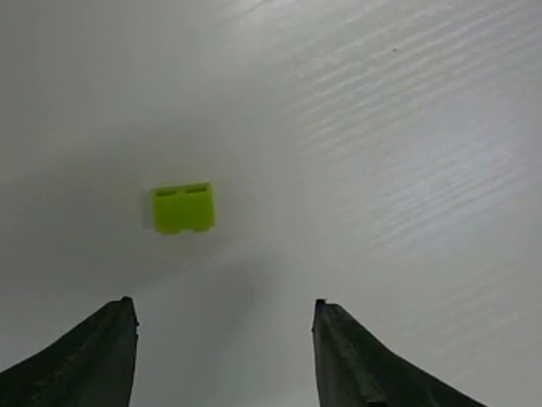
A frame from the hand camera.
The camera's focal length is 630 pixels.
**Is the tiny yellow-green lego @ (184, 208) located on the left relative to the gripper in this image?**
Yes.

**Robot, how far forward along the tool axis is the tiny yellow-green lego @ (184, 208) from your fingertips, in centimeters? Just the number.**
3.0

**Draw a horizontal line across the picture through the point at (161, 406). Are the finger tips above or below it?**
Above.

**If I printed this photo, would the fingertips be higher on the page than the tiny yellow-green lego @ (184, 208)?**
No.

